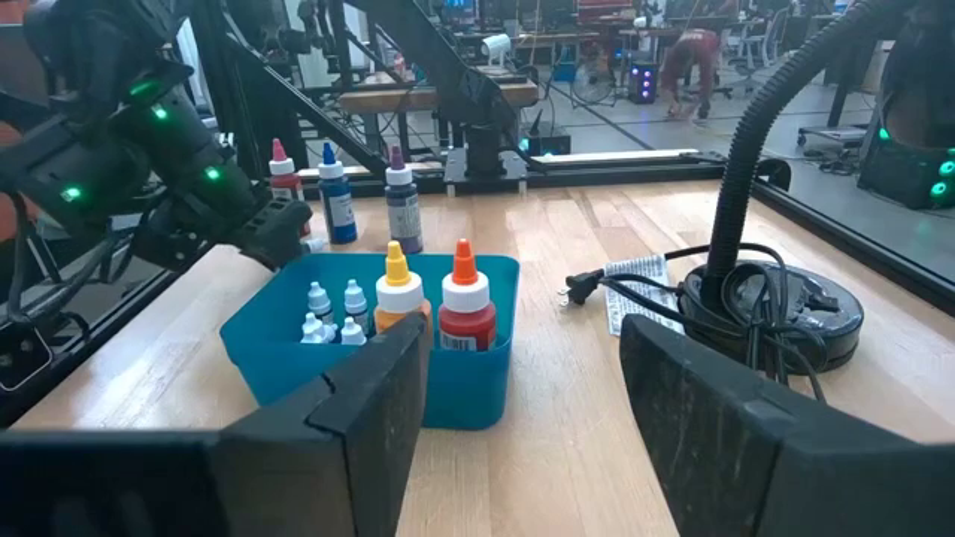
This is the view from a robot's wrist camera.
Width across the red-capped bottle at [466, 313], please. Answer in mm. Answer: The red-capped bottle at [466, 313]: about 25 millimetres.
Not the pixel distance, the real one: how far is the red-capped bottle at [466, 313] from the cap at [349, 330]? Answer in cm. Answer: Around 12 centimetres, point to point.
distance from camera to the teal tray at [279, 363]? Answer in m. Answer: Its depth is about 0.29 metres.
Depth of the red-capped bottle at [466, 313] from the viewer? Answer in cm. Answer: That's 27 centimetres.
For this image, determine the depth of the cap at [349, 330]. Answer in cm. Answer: Maybe 36 centimetres.
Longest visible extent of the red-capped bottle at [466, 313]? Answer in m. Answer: I'd put the red-capped bottle at [466, 313] at 0.06 metres.
